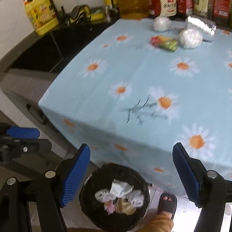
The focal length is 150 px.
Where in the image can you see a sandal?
[167,202]

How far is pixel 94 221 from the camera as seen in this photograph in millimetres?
399

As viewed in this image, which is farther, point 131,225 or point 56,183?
point 131,225

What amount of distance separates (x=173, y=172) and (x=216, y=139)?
0.375 ft

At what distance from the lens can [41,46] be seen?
594 millimetres

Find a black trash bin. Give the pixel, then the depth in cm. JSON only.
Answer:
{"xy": [115, 198], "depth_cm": 49.4}

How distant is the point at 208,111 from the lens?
0.178 m

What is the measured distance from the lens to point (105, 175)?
0.520 m

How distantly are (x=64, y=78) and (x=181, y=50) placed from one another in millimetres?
263

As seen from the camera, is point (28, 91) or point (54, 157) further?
point (54, 157)

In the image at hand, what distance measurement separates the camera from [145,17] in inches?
16.58

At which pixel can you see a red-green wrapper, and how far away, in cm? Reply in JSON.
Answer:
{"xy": [165, 43], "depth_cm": 26.4}

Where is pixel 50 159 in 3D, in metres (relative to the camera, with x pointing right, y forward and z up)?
(-0.510, 1.005, -0.336)

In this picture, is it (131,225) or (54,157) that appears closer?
(131,225)

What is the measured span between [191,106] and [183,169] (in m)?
0.131

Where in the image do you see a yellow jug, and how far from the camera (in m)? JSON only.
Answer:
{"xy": [41, 13], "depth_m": 0.518}

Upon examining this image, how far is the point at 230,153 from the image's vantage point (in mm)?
137

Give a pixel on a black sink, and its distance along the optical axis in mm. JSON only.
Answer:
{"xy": [47, 52], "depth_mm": 635}

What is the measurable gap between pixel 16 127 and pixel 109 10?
498 mm

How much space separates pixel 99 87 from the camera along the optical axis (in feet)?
0.833

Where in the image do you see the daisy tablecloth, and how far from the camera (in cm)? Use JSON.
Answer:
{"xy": [179, 99], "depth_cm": 20.1}

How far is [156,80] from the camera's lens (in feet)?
0.764

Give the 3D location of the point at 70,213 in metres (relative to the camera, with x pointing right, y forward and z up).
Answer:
(-0.361, 0.881, -0.735)
